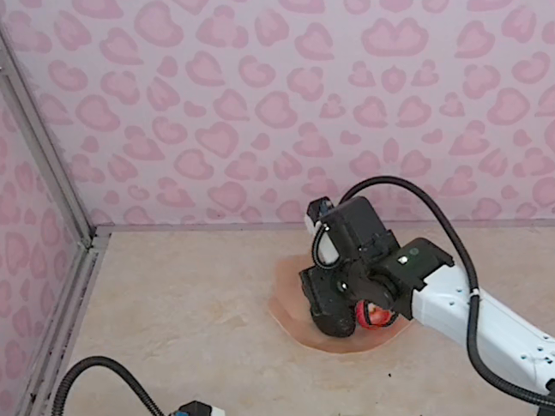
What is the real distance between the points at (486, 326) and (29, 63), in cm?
83.2
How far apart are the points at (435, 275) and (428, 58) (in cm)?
47.4
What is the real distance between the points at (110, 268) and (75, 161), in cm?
20.0
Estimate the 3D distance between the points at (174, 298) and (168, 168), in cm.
23.9
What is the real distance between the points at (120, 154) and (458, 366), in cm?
69.8
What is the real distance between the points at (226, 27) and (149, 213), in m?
0.427
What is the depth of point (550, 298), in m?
1.119
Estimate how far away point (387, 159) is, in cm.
115.9
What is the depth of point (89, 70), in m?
1.017
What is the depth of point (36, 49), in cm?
98.8
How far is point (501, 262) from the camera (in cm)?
118.1
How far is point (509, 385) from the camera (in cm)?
53.0
